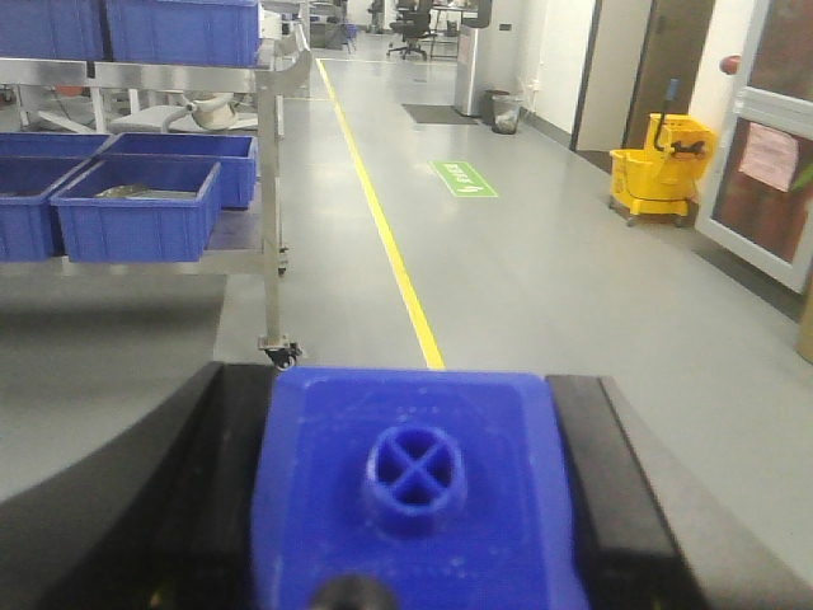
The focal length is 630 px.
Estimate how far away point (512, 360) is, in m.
1.997
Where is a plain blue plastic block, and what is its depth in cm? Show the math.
Location: (419, 482)
Endpoints: (255, 488), (567, 488)
Size in the image = 567 − 255 = 312 px
Physical size ≈ 4.0 cm
Distance from the camera = focal length × physical size / size in the image = 630 × 4.0 / 312 = 8.1 cm
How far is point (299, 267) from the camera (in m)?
2.591
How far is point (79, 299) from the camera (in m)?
2.210
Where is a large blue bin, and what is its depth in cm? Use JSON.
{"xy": [38, 28], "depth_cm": 136.1}
